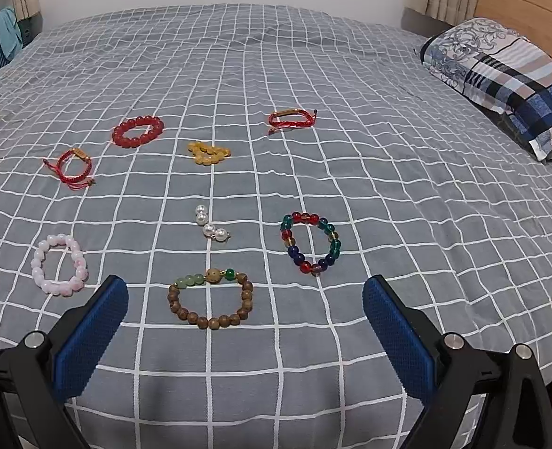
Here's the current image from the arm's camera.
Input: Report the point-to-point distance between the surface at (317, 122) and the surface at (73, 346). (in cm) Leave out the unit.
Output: 43.2
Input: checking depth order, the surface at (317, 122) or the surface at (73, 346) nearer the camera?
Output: surface at (73, 346)
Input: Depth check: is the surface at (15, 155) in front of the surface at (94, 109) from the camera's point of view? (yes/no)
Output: yes
